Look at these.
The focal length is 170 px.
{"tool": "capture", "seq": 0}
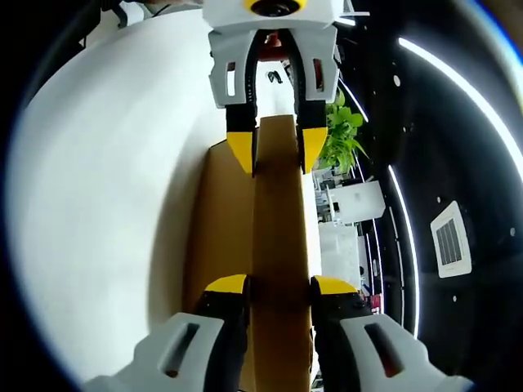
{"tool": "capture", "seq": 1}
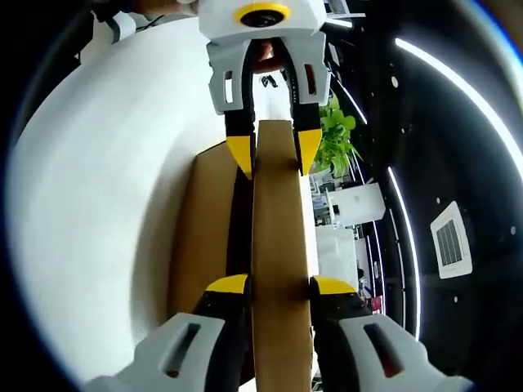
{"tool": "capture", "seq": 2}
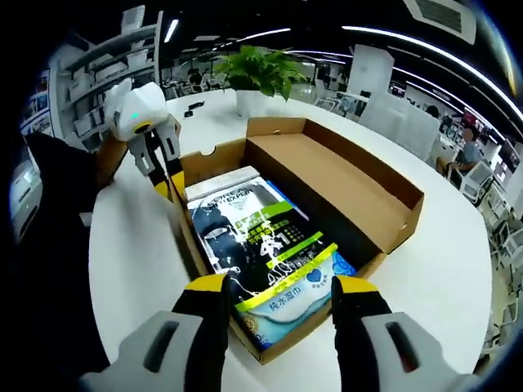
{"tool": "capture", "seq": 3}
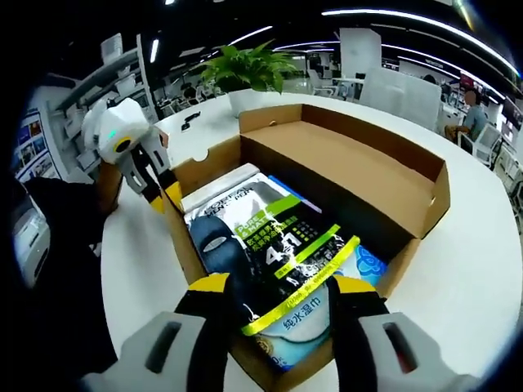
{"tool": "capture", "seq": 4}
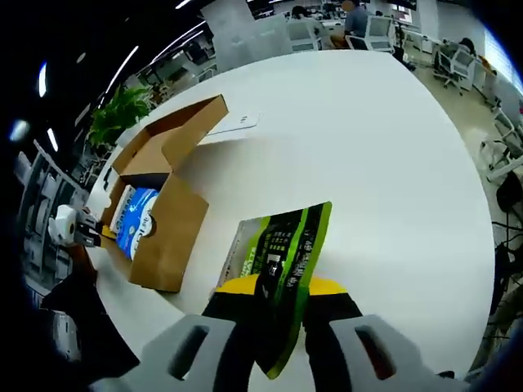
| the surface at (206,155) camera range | 34.1 cm |
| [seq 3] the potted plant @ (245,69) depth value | 49.9 cm |
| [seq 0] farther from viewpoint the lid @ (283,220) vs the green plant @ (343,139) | the green plant |
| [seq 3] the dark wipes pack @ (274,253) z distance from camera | 14.1 cm |
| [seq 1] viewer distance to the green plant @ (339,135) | 64.3 cm |
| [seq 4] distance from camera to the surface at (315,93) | 33.8 cm |
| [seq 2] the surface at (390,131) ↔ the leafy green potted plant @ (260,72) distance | 74.4 cm |
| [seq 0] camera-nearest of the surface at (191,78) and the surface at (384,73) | the surface at (191,78) |
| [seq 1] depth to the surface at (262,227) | 12.9 cm |
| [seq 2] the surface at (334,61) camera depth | 376.0 cm |
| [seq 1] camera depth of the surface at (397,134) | 291.4 cm |
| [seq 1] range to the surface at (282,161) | 16.8 cm |
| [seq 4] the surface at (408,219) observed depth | 16.1 cm |
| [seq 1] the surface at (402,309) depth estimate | 300.6 cm |
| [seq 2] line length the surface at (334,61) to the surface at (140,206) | 587.2 cm |
